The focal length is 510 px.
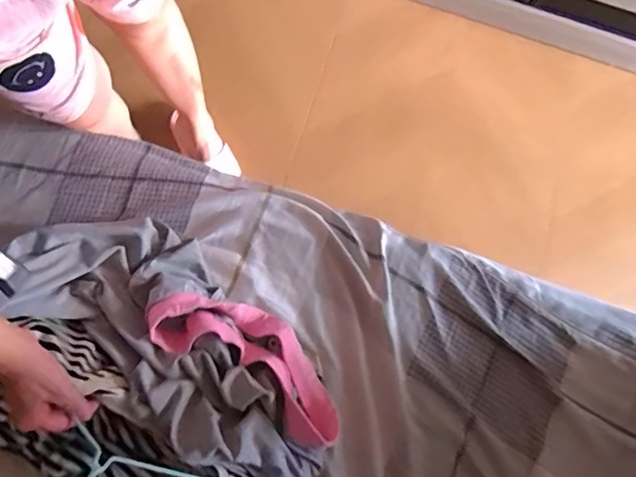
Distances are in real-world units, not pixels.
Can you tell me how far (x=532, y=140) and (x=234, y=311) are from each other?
39.90 inches

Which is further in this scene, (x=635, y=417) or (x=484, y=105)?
(x=484, y=105)

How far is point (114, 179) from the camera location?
69.8 centimetres

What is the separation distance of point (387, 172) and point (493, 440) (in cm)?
82.8

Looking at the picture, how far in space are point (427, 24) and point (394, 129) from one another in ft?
0.92

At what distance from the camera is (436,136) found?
4.561 ft

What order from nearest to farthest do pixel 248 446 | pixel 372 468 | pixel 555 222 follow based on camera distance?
pixel 248 446, pixel 372 468, pixel 555 222

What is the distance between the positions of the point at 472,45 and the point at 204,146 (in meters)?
0.77

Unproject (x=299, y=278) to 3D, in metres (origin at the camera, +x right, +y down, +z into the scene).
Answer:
(-0.029, 0.055, 0.707)

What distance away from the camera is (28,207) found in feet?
2.18

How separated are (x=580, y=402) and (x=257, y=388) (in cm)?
43.5

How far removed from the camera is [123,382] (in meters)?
0.56

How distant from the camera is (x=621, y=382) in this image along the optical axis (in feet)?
2.41

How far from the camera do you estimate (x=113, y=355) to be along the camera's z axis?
0.57 metres

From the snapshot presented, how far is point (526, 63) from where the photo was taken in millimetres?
1339

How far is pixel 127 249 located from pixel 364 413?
37.7 centimetres

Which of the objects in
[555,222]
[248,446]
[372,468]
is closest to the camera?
[248,446]

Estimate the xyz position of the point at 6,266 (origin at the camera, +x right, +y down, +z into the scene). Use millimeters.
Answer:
(-284, 26, 429)

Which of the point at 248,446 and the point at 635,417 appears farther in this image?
the point at 635,417

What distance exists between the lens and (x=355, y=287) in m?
0.71

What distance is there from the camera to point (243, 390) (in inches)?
22.83

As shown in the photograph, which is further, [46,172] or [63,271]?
[46,172]

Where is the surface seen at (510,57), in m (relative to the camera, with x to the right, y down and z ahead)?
(0.477, -0.461, 1.341)
